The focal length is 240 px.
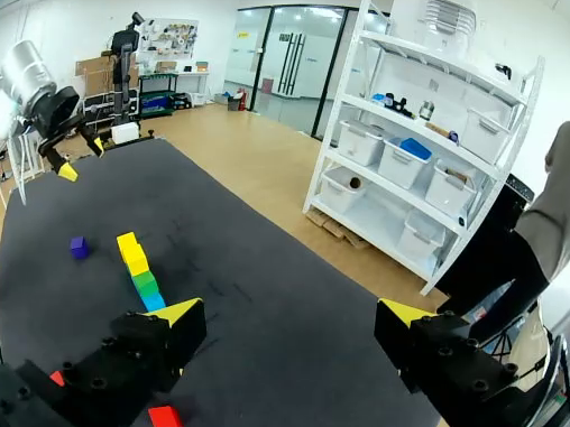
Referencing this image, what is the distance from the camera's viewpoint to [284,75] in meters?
3.375

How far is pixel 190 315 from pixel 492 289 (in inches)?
72.77

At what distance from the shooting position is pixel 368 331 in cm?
36.0

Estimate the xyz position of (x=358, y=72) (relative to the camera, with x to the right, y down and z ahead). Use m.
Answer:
(0.612, -1.228, 1.713)

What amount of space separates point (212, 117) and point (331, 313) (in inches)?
151.25

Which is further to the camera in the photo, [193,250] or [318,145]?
[318,145]

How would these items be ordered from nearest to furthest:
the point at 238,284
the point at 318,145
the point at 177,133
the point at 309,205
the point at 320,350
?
1. the point at 320,350
2. the point at 238,284
3. the point at 309,205
4. the point at 177,133
5. the point at 318,145

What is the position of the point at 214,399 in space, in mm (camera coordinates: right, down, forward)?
(-96, 241, 228)

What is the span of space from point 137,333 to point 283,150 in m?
2.910

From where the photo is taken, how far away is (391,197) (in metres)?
1.832

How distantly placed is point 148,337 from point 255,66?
450.2 cm

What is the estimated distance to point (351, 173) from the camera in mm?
1592

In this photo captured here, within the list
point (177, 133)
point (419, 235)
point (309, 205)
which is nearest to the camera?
point (419, 235)

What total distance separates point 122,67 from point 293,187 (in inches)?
92.11

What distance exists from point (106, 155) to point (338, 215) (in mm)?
1473

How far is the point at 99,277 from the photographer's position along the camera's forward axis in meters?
0.322

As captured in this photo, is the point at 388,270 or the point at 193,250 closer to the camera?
the point at 193,250

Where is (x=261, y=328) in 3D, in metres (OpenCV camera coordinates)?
(-0.038, 0.179, 0.336)

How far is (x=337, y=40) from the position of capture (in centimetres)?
252.9

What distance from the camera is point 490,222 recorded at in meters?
1.068

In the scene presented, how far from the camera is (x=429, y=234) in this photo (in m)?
1.352

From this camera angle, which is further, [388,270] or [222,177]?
[222,177]

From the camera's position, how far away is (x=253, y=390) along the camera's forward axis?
0.251 meters
